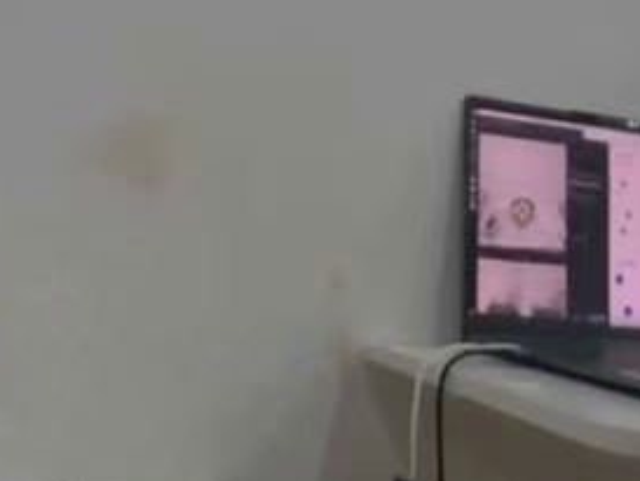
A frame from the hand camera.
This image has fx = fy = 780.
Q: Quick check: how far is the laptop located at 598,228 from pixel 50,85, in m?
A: 0.589 m
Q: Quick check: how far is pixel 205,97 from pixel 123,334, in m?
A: 0.234 m
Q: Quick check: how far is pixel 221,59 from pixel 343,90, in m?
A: 0.128 m
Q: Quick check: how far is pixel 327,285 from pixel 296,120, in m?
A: 0.163 m
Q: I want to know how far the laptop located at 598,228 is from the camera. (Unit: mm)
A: I'd say 887 mm.
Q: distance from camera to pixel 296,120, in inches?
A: It's 30.4 in away.
